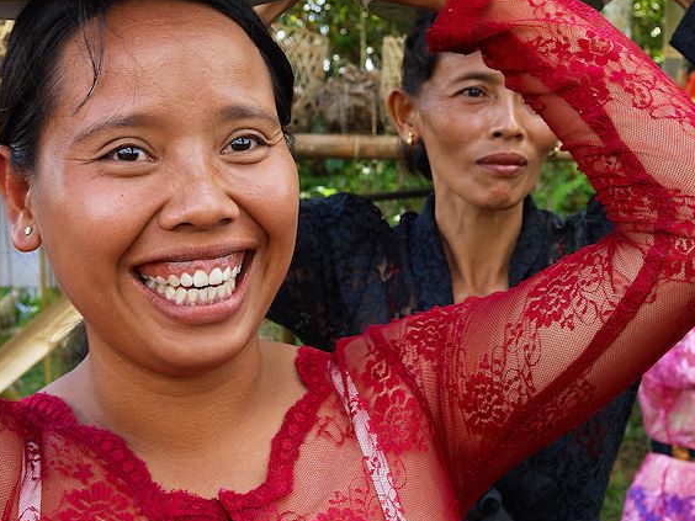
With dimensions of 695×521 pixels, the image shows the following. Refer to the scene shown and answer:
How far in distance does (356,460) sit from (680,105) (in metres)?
0.63

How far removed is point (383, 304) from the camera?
2.41m

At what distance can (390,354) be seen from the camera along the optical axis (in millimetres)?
1658

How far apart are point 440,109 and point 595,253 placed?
41.4 inches

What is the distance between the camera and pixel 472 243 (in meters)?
2.54

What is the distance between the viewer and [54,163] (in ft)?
4.94

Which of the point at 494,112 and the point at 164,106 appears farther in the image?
the point at 494,112

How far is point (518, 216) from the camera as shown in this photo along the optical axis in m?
2.58

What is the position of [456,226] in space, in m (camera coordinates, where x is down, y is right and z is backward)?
(-0.07, 0.23, -2.55)

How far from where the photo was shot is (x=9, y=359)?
4867mm

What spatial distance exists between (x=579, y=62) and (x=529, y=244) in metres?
1.02

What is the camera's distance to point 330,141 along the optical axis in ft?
15.0

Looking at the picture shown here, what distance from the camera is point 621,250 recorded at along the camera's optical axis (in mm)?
1552

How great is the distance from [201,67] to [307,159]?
3558mm

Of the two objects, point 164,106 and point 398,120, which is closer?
point 164,106

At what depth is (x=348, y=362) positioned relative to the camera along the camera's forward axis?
1.68 metres

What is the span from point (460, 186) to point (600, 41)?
0.99 m

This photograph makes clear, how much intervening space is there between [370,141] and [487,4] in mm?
3004

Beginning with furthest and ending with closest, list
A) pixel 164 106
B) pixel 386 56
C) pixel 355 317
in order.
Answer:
1. pixel 386 56
2. pixel 355 317
3. pixel 164 106

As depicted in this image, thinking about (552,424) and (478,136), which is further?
(478,136)

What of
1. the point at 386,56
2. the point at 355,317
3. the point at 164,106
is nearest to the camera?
the point at 164,106

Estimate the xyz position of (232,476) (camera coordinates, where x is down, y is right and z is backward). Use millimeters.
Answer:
(284, -152, -1578)

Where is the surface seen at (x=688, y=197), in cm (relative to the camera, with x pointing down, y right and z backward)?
(-8, 44, -151)
